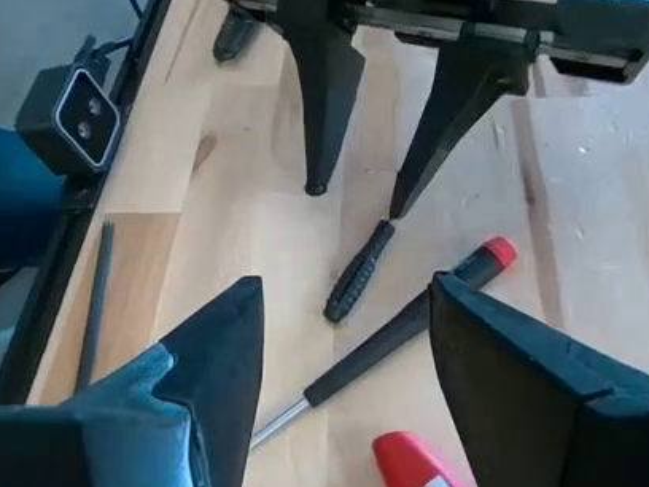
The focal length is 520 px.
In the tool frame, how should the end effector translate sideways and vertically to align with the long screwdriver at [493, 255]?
right 2.8 inches, down 1.6 inches
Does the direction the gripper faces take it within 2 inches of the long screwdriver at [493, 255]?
no
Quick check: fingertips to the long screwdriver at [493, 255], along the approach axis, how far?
4.1 inches
